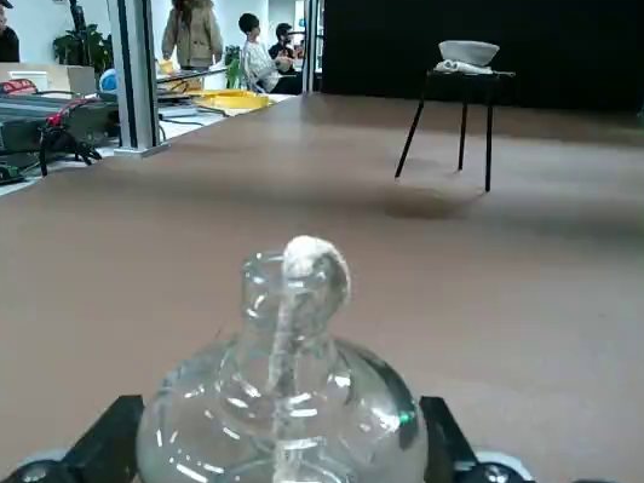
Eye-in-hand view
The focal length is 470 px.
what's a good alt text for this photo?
a gripper holds a clear glass lamp with a white wick over a brown surface, with a bowl on a black stand further back.
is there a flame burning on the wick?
no, the wick isn't lit.
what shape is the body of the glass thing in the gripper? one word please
round
Depth comparison between the tripod at (489, 148) and the white wick at (314, 254): which is farther?
The tripod.
Work out whether the point at (464, 68) or point (164, 265) is the more distant one.
The point at (464, 68).
How far into the scene is the alcohol lamp at (283, 448), counting from the camera (centimetres)?
10.4 centimeters.
